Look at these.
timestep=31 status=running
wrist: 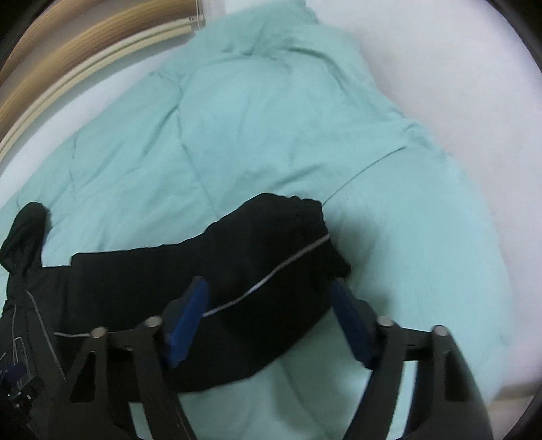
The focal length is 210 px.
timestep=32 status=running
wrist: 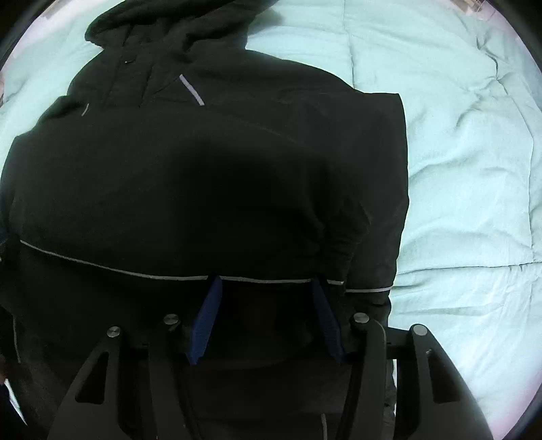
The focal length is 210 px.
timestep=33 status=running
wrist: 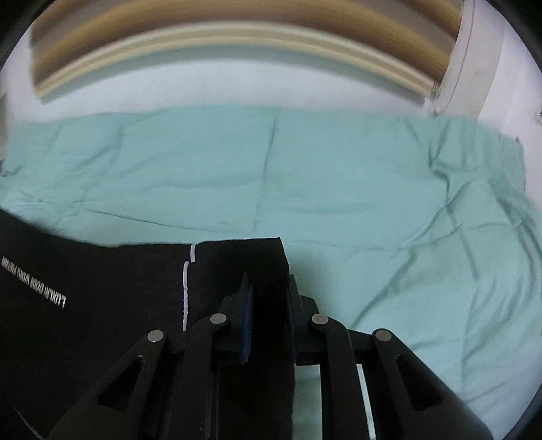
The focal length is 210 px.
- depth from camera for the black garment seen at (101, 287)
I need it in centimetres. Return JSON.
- {"estimate_cm": 19.8}
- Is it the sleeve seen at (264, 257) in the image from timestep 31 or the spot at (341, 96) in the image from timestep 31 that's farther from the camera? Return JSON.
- {"estimate": "spot at (341, 96) in the image from timestep 31"}
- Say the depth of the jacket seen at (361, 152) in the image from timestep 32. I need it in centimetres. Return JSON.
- {"estimate_cm": 13.5}
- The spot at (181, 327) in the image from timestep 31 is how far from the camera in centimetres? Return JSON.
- {"estimate_cm": 7.5}
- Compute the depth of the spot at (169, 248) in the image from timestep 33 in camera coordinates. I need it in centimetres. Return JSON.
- {"estimate_cm": 24.2}
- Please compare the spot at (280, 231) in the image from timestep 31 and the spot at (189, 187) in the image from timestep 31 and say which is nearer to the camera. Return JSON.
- {"estimate": "spot at (280, 231) in the image from timestep 31"}
